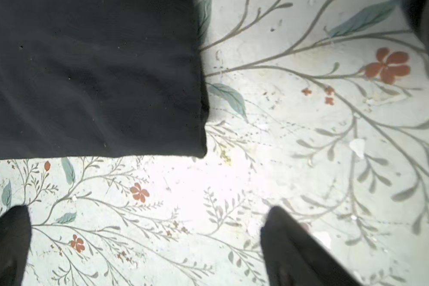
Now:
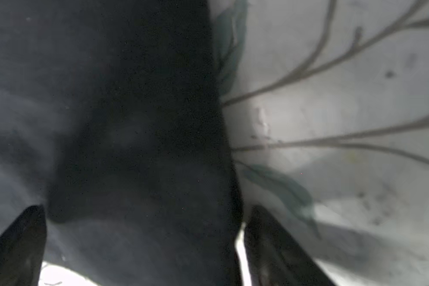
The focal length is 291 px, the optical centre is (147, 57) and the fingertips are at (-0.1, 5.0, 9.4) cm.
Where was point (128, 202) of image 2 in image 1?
[147, 97]
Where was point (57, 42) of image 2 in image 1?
[117, 13]
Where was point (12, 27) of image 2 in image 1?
[92, 5]
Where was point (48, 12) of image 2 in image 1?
out of view
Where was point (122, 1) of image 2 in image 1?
out of view
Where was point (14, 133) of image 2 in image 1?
[83, 67]
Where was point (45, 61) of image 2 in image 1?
[109, 23]
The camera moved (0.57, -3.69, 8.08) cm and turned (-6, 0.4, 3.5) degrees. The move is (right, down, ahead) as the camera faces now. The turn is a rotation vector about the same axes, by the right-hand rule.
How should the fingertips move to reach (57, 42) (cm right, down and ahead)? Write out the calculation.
Same point in image 1: (117, 13)
Lens distortion: small, but non-square pixels can throw off triangulation
Estimated depth ≈ 8.4 cm
Right of the camera = (x − centre x) × depth / focal length = (57 − 147) × 8.4 / 291 = -2.6 cm
Down from the camera = (y − centre y) × depth / focal length = (42 − 57) × 8.4 / 291 = -0.4 cm
From the fingertips = (right, down, depth) − fingertips = (-2.6, -0.4, 8.4) − (-0.1, 5.0, 9.4) = (-2.5, -5.4, -1.0) cm
If I closed now, would that point be between the fingertips? no
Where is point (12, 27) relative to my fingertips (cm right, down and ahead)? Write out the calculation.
Same point in image 1: (92, 5)
Lens distortion: small
Corrected for the turn = (92, 5) rotated by (6, -0.4, -3.5) degrees = (84, -24)
Parallax in x = 84 − 12 = 72 px
Pixels from centre = 84 − 147 = -63 px
Depth = (focal length × move right − pixels from centre × move ahead) / parallax = (291 × 0.57 − (-63) × 8.08) / 72 = (165.87 − (-509.04)) / 72 = 674.91 / 72 = 9.4 cm
Right of the camera = (x − centre x) × depth / focal length = (12 − 147) × 9.4 / 291 = -4.4 cm
Down from the camera = (y − centre y) × depth / focal length = (27 − 57) × 9.4 / 291 = -1.0 cm
From the fingertips = (right, down, depth) − fingertips = (-4.4, -1.0, 9.4) − (-0.1, 5.0, 9.4) = (-4.3, -6.0, 0.0) cm
If I closed now, would that point be between the fingertips? no
